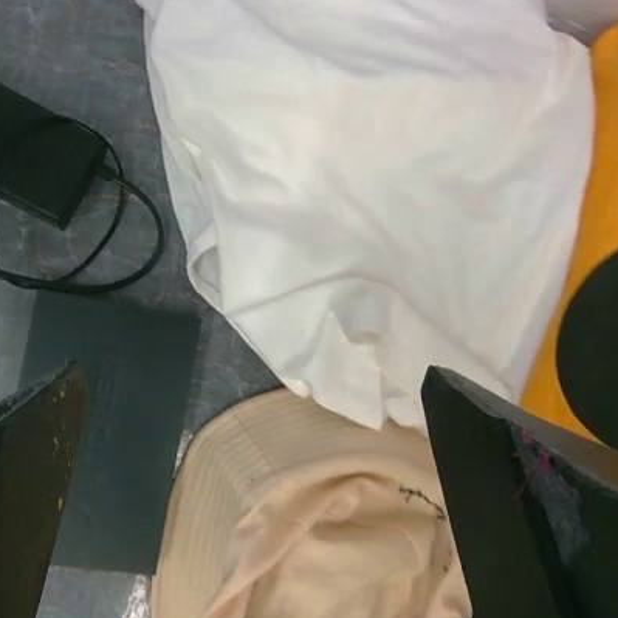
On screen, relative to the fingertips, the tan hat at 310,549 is lower.
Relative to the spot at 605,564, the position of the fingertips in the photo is higher.
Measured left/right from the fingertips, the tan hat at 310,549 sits 32 mm to the right.
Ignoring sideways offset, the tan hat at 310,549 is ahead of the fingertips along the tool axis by 37 mm.
